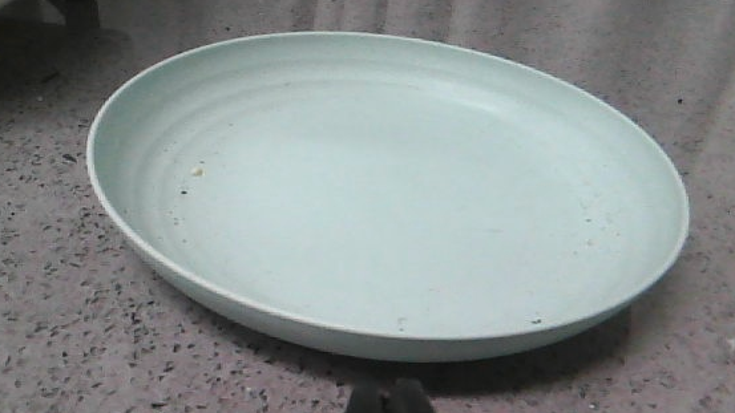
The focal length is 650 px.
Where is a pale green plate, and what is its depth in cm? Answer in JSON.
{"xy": [358, 194], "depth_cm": 25.0}
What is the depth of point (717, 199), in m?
0.285
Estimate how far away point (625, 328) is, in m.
0.210
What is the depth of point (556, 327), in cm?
16.6
